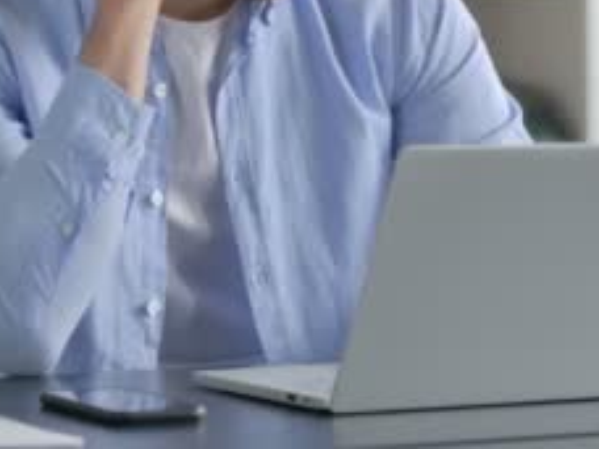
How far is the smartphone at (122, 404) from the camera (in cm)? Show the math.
Edge pixels: (40, 397), (204, 415)
Physical size across the line of sight ≈ 11.1 cm
Size in the image = sqrt((204 - 40)^2 + (415 - 397)^2) = 165 px
Focal length ≈ 5330 px
Depth = focal length * physical size / size in the image = 5330 * 11.1 / 165 = 358.6 cm
